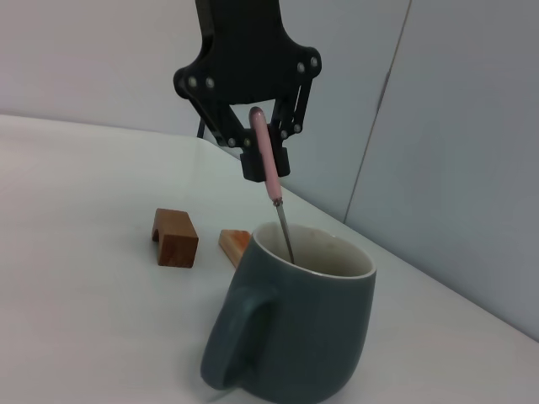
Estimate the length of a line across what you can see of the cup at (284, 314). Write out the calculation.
Physical size ≈ 8.6 cm
Endpoints: (226, 295), (364, 341)
Size in the image = √((364 − 226)² + (341 − 295)²) = 145 px
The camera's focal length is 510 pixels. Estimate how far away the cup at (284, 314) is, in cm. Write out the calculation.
Depth = focal length × physical size ÷ size in the image = 510 × 8.6 ÷ 145 = 30.2 cm
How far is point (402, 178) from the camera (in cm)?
60.0
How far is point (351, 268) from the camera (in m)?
0.324
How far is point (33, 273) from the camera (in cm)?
36.3
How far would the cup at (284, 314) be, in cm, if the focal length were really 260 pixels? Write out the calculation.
Depth = focal length × physical size ÷ size in the image = 260 × 8.6 ÷ 145 = 15.4 cm
